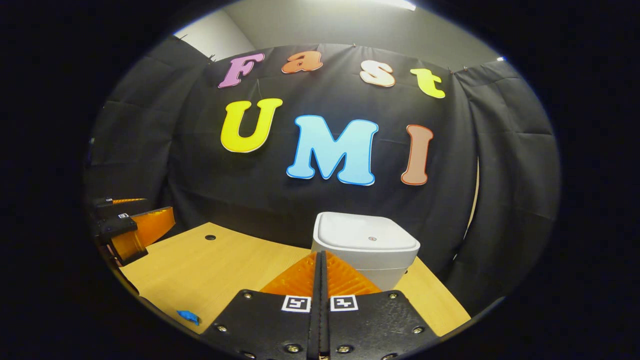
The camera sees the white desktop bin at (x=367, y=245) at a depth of 221 mm.
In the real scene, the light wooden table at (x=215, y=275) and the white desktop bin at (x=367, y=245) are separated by 456 mm, point to point.
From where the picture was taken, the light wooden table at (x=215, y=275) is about 324 mm away.
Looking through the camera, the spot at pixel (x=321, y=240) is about 235 mm away.
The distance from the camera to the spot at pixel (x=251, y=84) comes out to 622 mm.
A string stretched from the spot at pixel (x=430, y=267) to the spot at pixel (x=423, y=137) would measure 771 mm.
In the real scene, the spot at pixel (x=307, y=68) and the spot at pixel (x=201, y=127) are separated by 666 mm, point to point.
